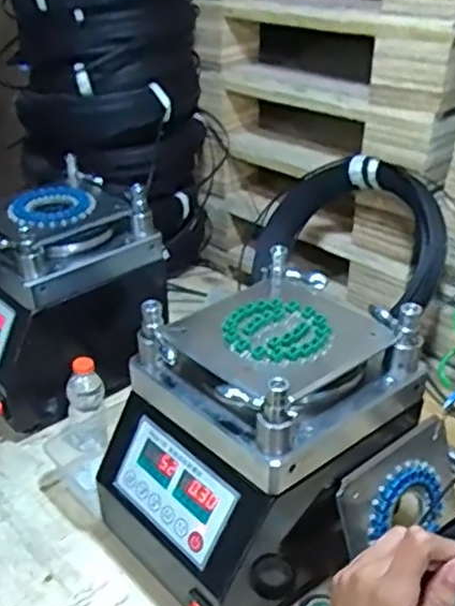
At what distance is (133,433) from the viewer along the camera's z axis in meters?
0.693

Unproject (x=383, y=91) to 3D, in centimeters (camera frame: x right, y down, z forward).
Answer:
(23.2, -30.9, 109.5)

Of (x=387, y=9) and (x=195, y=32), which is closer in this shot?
(x=387, y=9)

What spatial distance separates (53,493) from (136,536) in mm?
137

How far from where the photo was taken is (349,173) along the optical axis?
1113 mm

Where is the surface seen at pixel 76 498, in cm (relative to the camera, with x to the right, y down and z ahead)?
(-19.7, 25.4, 82.7)

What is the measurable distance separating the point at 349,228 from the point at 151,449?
0.709 m

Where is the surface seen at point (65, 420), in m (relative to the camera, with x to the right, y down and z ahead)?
(-0.231, 0.169, 0.922)

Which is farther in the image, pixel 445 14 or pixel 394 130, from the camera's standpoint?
pixel 394 130

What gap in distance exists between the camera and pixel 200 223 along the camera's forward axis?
132.5cm

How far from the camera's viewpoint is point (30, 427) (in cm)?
92.1

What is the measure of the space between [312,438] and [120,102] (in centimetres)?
80.6

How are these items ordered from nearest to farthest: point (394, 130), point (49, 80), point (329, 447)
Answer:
point (329, 447) → point (394, 130) → point (49, 80)

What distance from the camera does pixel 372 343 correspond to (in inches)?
25.23

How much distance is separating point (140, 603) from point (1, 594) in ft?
0.525

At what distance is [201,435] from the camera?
23.94 inches

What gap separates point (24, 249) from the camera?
0.837 m

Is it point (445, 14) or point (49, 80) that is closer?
point (445, 14)

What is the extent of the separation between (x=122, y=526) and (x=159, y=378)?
0.738ft

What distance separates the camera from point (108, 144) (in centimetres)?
117.6

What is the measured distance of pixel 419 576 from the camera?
0.393m

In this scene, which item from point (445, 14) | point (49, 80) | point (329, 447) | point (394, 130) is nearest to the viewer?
point (329, 447)

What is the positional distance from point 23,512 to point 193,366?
338mm
